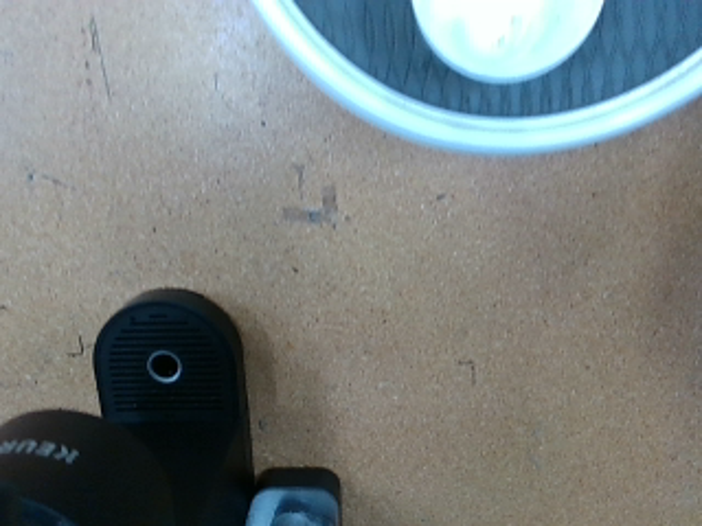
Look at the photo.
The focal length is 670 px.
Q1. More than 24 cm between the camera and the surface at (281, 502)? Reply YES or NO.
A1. YES

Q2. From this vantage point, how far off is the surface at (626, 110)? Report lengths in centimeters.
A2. Somewhere near 32.8 cm.

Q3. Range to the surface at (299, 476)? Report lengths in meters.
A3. 0.603 m or so.

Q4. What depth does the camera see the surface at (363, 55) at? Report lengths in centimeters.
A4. The camera is 33.6 cm from the surface at (363, 55).

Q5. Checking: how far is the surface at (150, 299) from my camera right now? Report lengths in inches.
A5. Maybe 21.4 in.

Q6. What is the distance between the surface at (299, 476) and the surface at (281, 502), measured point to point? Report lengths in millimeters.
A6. They're about 28 mm apart.

